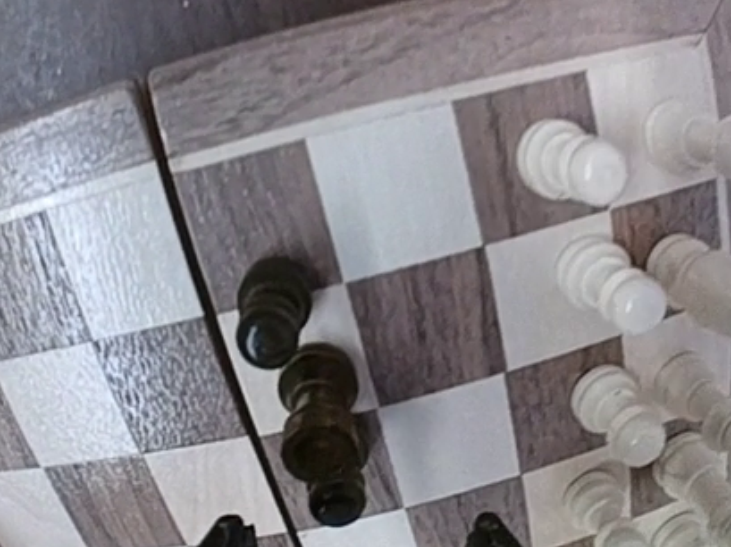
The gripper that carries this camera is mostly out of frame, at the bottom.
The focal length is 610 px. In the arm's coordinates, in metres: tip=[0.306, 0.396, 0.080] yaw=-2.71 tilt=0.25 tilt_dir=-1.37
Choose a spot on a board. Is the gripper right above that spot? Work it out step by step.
Board: at (447, 43)
Where the gripper would land: (354, 497)
Offset right in the image ≈ 0.021 m
Offset up in the image ≈ 0.083 m
Image right, in the arm's axes = (cos(yaw), sin(yaw)) = (cos(-2.71), sin(-2.71)) = (-0.908, -0.418)
Image up, in the arm's axes = (-sin(yaw), cos(yaw)) = (0.418, -0.908)
Move = offset right × image right + offset up × image up = 0.021 × (-0.908, -0.418) + 0.083 × (0.418, -0.908) = (0.016, -0.084) m
Goal = tip + move = (0.306, 0.396) + (0.016, -0.084) = (0.322, 0.312) m
Distance to move = √(0.016² + (-0.084)²) = 0.086 m
Lined up (within 0.02 m)? 0.086 ≥ 0.02, so no
